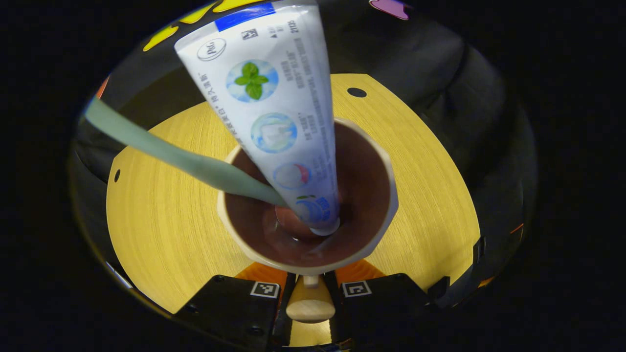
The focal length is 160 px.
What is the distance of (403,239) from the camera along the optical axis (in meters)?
0.182

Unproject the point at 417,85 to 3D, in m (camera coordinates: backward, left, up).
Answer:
(-0.278, -0.295, 0.296)

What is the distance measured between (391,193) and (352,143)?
0.137ft

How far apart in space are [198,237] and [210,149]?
19.1 centimetres

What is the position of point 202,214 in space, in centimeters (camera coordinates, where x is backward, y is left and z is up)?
(-18.4, 16.0, -5.8)

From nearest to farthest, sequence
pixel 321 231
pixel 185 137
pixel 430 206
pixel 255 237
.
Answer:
pixel 255 237
pixel 321 231
pixel 430 206
pixel 185 137

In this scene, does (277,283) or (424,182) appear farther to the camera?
(424,182)

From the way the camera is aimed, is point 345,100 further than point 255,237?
Yes

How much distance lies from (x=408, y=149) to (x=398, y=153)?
1.56 inches

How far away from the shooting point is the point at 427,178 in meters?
0.251

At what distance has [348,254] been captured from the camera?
0.069m

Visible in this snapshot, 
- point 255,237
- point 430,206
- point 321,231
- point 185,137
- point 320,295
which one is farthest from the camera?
point 185,137

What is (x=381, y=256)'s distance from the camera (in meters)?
0.168

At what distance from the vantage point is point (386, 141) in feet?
0.973

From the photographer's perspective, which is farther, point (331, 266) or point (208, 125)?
point (208, 125)

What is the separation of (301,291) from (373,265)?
14.1cm

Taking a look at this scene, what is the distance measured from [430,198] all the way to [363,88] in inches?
13.64

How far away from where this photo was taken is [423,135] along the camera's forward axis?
32.6cm

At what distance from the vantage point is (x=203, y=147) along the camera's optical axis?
0.261m

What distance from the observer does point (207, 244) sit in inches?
6.42

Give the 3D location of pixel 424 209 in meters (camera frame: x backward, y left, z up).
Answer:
(-0.211, -0.193, -0.056)

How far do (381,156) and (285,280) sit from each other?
100mm

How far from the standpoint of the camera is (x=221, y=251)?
16.2cm
